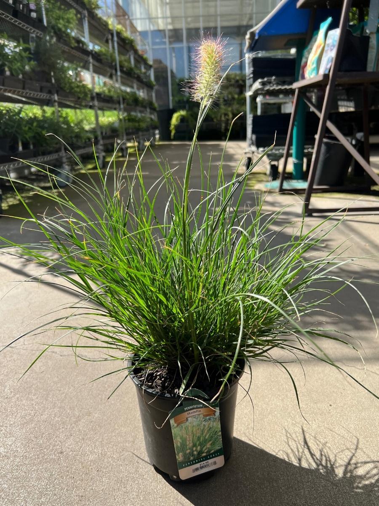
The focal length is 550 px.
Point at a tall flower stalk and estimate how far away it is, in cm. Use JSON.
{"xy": [204, 96], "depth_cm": 78.7}
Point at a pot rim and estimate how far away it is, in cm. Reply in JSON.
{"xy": [167, 394], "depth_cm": 84.9}
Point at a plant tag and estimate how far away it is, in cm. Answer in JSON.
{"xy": [197, 437], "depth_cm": 87.8}
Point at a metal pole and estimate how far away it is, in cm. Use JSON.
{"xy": [94, 92], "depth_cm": 453.1}
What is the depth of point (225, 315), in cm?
89.1
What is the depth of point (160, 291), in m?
0.885
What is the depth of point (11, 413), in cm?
111.1
